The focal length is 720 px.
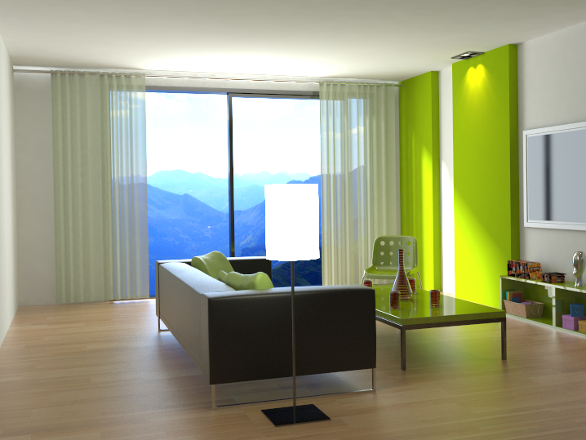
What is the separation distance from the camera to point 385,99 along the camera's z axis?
30.1 feet

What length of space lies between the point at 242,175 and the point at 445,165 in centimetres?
717

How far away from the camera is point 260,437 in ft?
11.8

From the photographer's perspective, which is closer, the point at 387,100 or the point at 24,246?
the point at 24,246

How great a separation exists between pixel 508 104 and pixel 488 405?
3856mm

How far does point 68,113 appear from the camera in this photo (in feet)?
26.5

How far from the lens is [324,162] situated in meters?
8.99

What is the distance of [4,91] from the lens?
676cm

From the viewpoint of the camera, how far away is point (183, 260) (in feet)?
20.8

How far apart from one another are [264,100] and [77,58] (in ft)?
25.3

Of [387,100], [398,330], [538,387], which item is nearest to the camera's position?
[538,387]

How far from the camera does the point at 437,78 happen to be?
8.56 m

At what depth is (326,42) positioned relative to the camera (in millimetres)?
6885

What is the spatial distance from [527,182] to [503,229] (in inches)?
22.2

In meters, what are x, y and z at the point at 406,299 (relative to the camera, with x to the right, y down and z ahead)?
(0.88, 0.62, 5.65)

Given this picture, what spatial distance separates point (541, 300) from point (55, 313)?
16.0 feet

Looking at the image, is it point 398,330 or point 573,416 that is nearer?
point 573,416

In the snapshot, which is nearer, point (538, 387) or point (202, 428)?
point (202, 428)

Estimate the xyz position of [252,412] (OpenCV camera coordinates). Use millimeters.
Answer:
(-220, 1052, 3991)

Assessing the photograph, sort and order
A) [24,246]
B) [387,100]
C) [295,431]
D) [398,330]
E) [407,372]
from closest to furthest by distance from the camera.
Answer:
[295,431] → [407,372] → [398,330] → [24,246] → [387,100]

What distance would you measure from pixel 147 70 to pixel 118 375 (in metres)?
4.45

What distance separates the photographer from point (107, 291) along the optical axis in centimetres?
827

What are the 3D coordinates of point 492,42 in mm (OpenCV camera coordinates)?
(1942, -1724, 6949)
